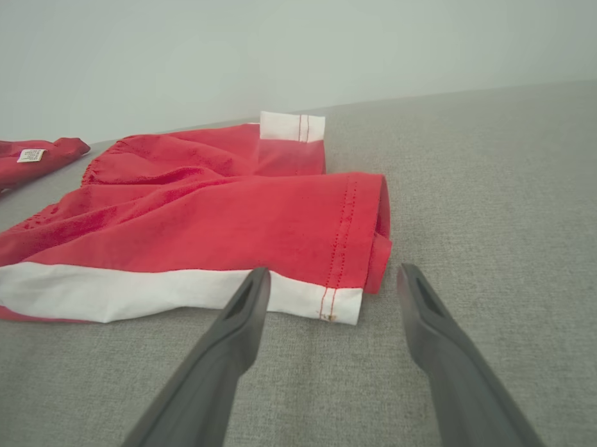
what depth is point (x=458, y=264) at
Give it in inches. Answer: 6.8in
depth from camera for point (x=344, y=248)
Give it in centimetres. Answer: 15.6cm
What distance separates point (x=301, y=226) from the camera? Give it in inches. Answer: 6.6in
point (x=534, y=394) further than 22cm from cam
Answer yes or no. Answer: No
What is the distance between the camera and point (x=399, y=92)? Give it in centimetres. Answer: 57.3cm
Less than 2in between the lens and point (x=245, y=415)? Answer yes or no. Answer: No
